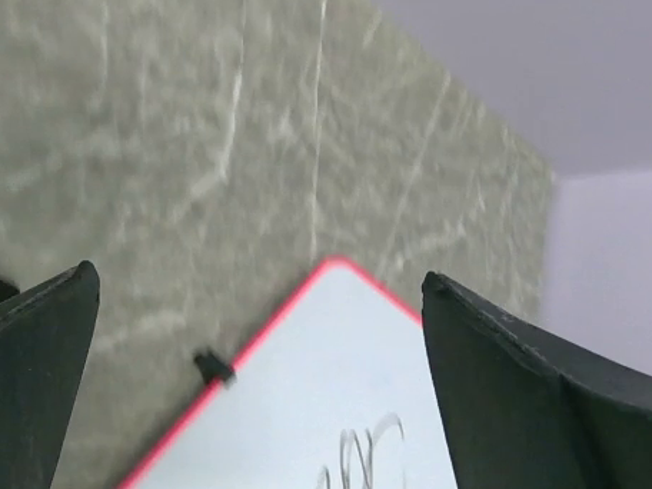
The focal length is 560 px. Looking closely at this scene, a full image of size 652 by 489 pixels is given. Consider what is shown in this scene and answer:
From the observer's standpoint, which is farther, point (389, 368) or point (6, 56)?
point (389, 368)

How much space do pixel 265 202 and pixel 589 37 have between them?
0.42 metres

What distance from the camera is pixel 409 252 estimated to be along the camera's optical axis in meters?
0.68

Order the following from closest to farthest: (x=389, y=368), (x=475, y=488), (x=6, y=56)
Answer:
(x=475, y=488)
(x=6, y=56)
(x=389, y=368)

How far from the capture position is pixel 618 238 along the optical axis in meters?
0.91

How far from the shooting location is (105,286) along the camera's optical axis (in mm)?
405

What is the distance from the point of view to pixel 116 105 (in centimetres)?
41.1

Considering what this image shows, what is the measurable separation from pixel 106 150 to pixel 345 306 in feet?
0.82

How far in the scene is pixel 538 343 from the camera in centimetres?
9.7

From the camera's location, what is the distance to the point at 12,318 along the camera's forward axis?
10.0cm

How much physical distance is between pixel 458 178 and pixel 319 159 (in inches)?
10.30

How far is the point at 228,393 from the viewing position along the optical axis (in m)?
0.45

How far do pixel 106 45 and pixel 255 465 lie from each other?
0.34 metres

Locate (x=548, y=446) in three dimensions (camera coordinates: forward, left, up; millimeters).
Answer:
(84, -32, -29)

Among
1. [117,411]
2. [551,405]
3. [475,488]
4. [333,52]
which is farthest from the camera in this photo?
[333,52]

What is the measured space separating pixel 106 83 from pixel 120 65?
0.02 metres

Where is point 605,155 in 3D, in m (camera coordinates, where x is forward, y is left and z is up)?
(0.904, -0.437, 0.141)

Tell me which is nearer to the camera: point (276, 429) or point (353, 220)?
point (276, 429)

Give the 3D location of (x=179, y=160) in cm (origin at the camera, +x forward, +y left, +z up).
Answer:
(45.1, 12.1, 6.9)

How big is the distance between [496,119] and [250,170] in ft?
1.57

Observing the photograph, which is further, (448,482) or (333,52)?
(333,52)

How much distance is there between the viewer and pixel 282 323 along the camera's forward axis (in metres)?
0.49

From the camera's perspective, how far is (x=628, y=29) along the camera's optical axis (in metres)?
0.62
